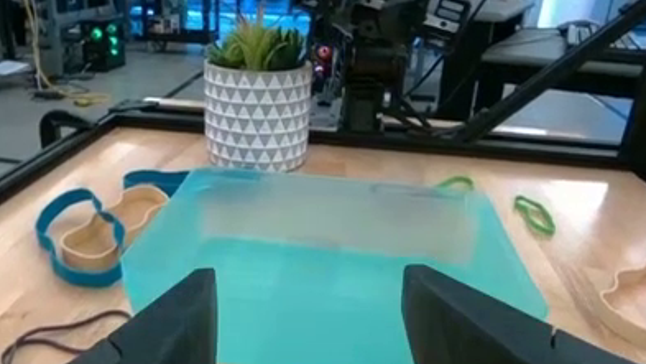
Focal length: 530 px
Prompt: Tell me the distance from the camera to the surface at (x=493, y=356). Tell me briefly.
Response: It's about 7.5 centimetres away.

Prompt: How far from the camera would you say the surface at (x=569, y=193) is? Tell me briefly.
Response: Depth: 66.0 centimetres.

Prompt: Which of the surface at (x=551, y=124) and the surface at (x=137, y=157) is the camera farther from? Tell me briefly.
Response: That's the surface at (x=551, y=124).

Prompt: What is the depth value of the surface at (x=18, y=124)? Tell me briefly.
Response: It's roughly 337.0 centimetres from the lens.

